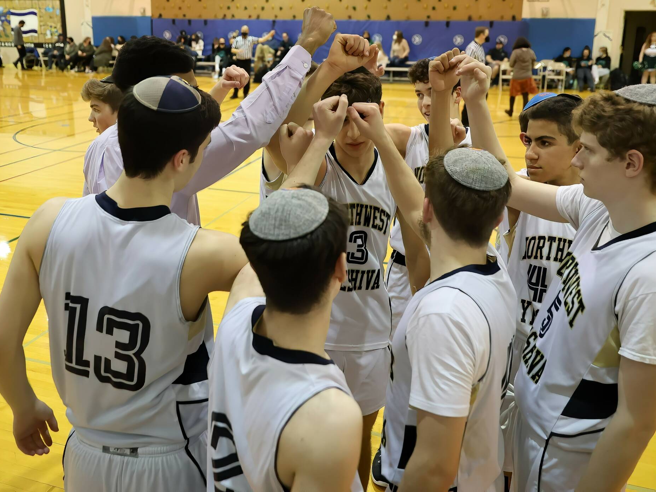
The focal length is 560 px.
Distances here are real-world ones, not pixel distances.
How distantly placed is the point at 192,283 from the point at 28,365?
11.0ft

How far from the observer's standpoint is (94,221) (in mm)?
1715

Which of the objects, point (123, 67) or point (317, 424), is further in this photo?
point (123, 67)

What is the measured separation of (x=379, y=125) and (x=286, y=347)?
3.73 ft

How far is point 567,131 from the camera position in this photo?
2.82 meters

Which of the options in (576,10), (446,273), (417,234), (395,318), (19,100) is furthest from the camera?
(576,10)

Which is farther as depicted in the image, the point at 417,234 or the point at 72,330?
the point at 417,234

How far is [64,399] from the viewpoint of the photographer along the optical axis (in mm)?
1937

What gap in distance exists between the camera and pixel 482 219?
172cm

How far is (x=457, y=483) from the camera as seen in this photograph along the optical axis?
179cm

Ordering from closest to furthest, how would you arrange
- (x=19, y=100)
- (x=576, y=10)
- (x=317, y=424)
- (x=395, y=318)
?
(x=317, y=424), (x=395, y=318), (x=19, y=100), (x=576, y=10)

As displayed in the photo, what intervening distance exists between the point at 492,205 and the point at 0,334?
1.63 metres

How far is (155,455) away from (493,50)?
70.8 feet

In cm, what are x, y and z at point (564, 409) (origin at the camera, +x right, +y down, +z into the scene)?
(83, 57, 194)

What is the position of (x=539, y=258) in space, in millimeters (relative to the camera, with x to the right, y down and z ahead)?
(1072, 63, 2813)

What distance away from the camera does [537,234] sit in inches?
112

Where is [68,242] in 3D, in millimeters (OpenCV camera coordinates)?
(-793, -11, 1707)

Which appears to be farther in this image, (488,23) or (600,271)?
(488,23)

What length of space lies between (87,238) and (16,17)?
3037 centimetres

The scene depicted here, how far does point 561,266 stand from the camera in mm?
2255

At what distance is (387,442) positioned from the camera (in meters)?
1.91

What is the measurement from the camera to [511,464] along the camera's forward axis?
279 centimetres

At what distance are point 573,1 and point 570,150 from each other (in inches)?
858
